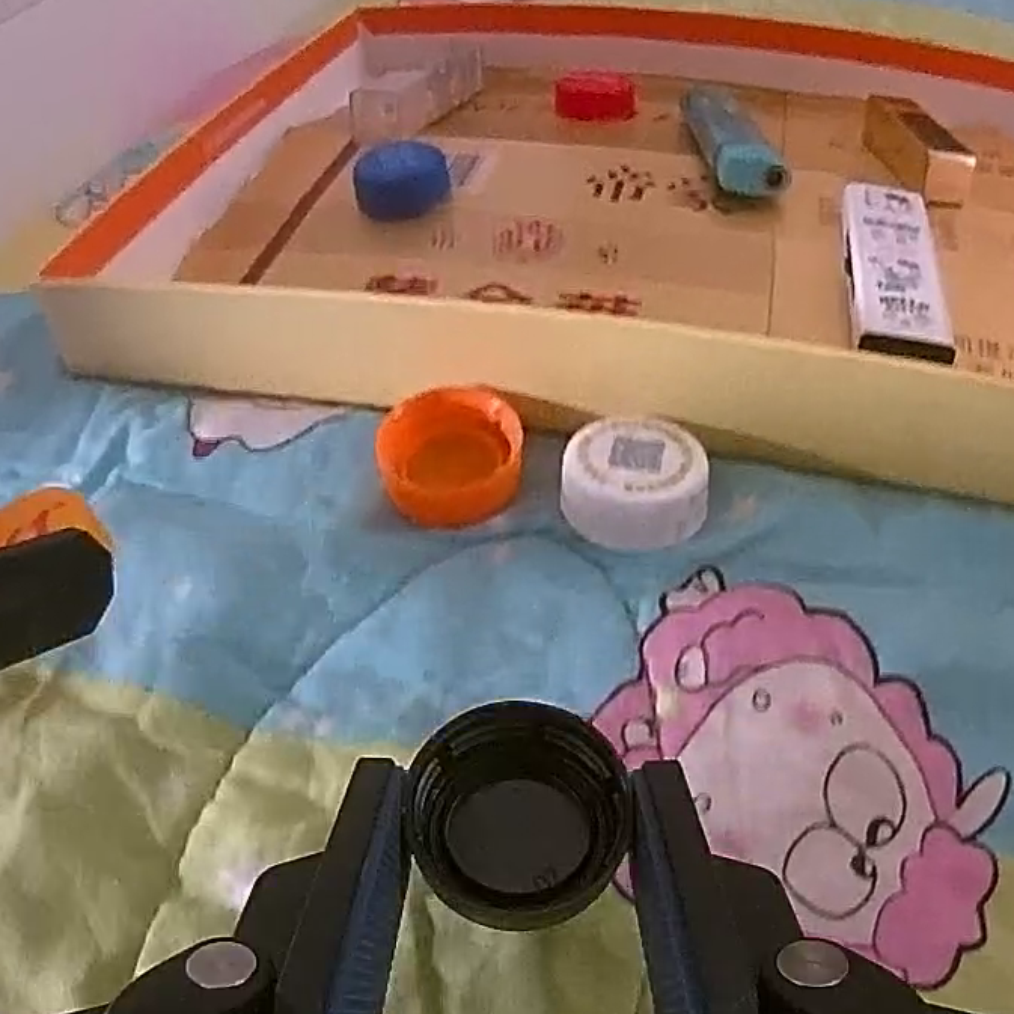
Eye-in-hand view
**Question:** Image question: is the shallow orange-rimmed cardboard tray @ (161, 291) up or down from the white cap @ (630, 475)?
**Answer:** up

**Question:** The white cap @ (630, 475): which way does the orange cap @ (446, 448) have to move to get there, right or left?
**Answer:** right

**Question:** Is the orange cap @ (446, 448) too wide for the fingers, given they open to 7 centimetres? Yes or no?
**Answer:** no

**Question:** Is the white cap @ (630, 475) too wide to fit between gripper fingers that open to 5 centimetres? Yes or no?
**Answer:** no

**Question:** If you use the shallow orange-rimmed cardboard tray @ (161, 291) as a reference, is the orange cap @ (446, 448) on the left or the right in the photo?
**Answer:** right

**Question:** relative to the orange cap @ (446, 448), is the shallow orange-rimmed cardboard tray @ (161, 291) down or up in the photo
**Answer:** up

